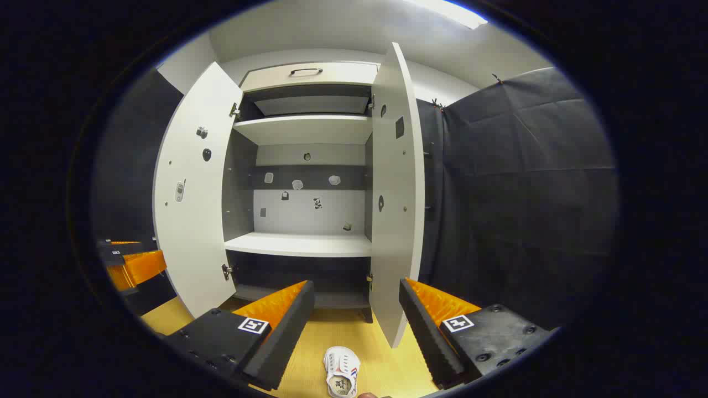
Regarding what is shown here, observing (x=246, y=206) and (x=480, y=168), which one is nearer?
(x=246, y=206)

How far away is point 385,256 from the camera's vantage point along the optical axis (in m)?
0.349

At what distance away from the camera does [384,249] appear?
0.360 m

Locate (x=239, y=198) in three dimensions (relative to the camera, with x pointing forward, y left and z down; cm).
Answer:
(56.7, 44.1, -2.1)

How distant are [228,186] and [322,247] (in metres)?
0.397

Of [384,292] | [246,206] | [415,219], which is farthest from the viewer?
[246,206]

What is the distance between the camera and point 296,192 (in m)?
0.727

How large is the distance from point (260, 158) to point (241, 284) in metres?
0.611

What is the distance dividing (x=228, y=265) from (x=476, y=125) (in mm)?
1377

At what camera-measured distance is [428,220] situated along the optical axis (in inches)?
38.62

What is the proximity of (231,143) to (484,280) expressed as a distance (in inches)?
51.11

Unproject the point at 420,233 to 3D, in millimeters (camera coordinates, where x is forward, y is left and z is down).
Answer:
(228, -91, 47)

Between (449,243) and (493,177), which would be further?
(449,243)

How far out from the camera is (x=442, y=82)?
1155 millimetres

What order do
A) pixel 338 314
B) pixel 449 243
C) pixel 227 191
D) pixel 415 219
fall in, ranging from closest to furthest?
1. pixel 415 219
2. pixel 227 191
3. pixel 338 314
4. pixel 449 243

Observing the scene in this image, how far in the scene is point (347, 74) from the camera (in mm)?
464

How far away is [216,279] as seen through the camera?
338mm

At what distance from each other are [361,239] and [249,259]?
49.1 centimetres

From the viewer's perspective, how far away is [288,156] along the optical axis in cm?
71.8

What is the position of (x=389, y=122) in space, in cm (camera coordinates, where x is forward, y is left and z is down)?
(32.6, -7.2, -19.0)

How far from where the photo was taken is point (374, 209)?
462mm

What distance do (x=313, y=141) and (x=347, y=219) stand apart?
40.9 cm

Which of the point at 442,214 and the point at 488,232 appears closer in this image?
the point at 488,232
